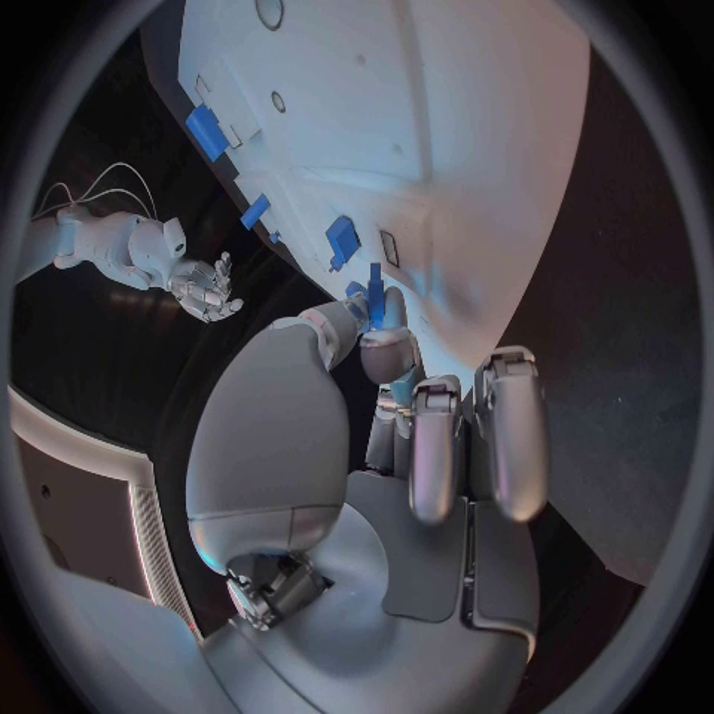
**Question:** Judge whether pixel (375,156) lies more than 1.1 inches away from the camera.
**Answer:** Yes

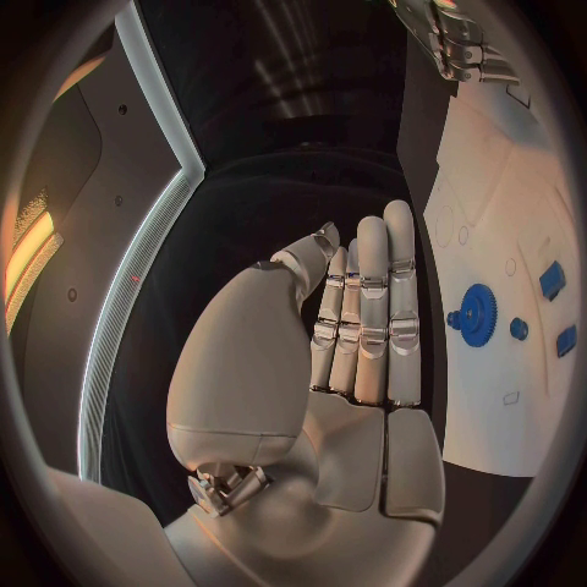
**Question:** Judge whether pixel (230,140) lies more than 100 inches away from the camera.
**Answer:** No

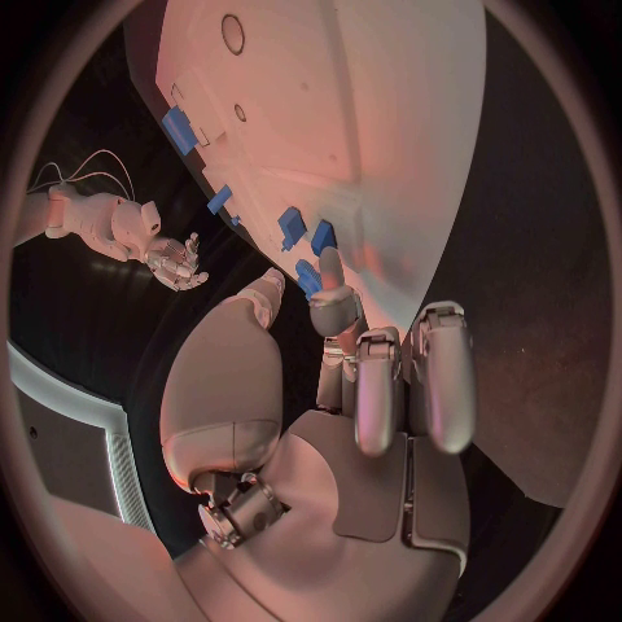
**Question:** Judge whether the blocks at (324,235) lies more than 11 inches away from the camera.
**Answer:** No

